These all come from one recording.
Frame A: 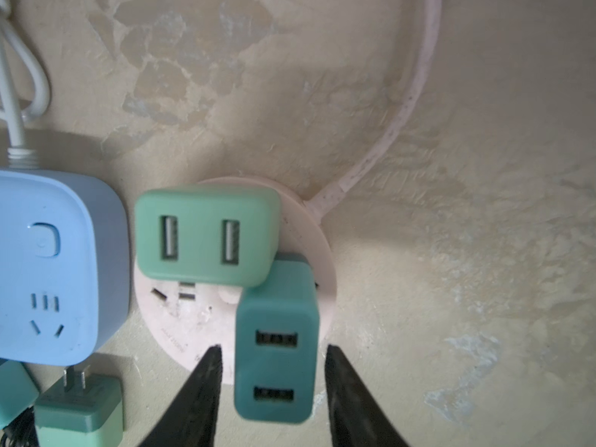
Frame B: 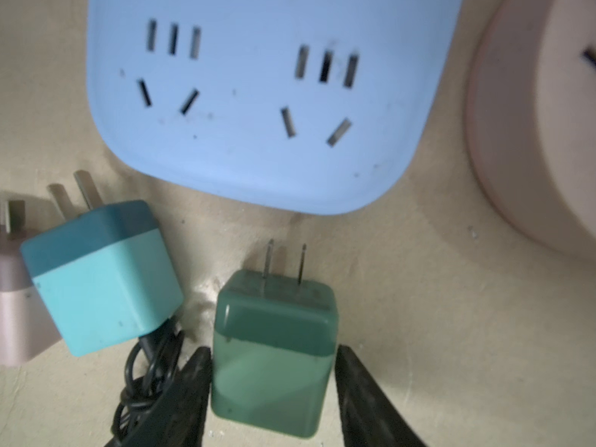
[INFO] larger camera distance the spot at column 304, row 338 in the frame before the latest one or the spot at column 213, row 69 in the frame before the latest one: The spot at column 213, row 69 in the frame before the latest one
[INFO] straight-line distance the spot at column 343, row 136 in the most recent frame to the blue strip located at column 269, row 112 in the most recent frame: 20 mm
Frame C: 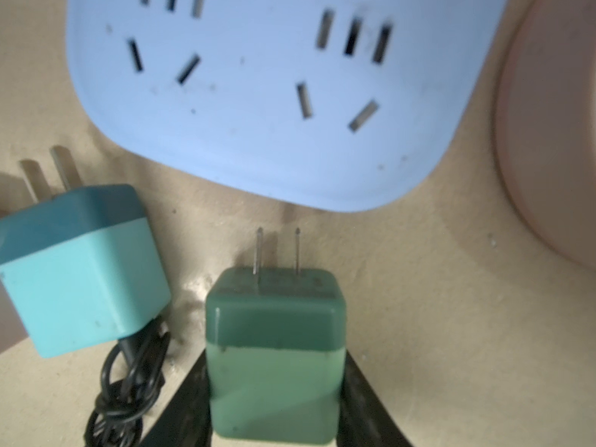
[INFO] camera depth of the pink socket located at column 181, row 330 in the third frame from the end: 126 mm
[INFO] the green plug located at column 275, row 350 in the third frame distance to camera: 71 mm
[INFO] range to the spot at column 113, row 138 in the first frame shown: 136 mm
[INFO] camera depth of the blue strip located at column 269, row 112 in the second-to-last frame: 68 mm
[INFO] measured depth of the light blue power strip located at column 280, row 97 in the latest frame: 58 mm
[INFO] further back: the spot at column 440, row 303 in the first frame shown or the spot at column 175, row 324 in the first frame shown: The spot at column 440, row 303 in the first frame shown
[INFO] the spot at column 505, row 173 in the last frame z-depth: 86 mm
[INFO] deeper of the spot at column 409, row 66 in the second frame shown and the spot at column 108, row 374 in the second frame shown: The spot at column 108, row 374 in the second frame shown
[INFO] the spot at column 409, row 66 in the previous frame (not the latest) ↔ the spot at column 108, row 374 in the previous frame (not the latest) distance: 169 mm
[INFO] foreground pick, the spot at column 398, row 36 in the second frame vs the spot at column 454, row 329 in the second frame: The spot at column 398, row 36 in the second frame
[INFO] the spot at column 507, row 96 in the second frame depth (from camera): 74 mm
